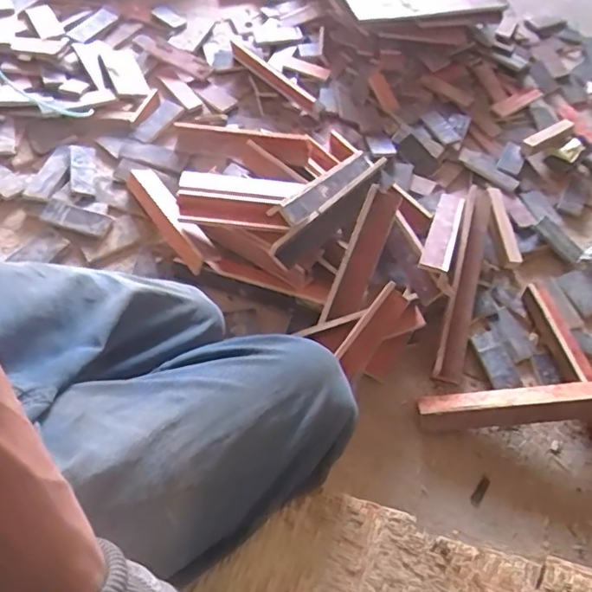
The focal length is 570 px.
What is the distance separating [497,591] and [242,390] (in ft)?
0.829

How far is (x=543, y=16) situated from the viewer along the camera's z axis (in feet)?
5.821

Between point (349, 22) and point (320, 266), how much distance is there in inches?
33.86

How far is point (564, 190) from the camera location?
1498 mm

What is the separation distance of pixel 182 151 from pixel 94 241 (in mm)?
362

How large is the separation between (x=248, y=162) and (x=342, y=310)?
493 millimetres

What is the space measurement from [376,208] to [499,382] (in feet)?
1.554

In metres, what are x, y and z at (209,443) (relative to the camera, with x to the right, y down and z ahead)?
(-0.064, 0.108, 0.416)

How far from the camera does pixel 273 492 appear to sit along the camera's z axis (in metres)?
0.434

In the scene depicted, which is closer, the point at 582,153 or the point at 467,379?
the point at 467,379

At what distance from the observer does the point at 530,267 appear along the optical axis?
1.389 m

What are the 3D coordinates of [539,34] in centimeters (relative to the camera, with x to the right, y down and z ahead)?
(76.6, -82.3, 178.3)

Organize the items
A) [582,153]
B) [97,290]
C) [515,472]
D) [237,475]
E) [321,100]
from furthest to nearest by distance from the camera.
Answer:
[321,100] → [582,153] → [515,472] → [97,290] → [237,475]

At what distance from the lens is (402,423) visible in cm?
118.2

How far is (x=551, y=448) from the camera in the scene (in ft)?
3.761

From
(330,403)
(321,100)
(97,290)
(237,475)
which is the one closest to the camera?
(237,475)

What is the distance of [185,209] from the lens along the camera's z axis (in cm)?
130.6

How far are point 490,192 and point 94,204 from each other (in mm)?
1013

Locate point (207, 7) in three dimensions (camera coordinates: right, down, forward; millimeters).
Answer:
(-289, -939, 1845)

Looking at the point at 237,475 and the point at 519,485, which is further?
the point at 519,485

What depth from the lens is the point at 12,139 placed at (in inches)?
59.28

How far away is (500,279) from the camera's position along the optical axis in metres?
1.350

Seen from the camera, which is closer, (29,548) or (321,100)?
(29,548)
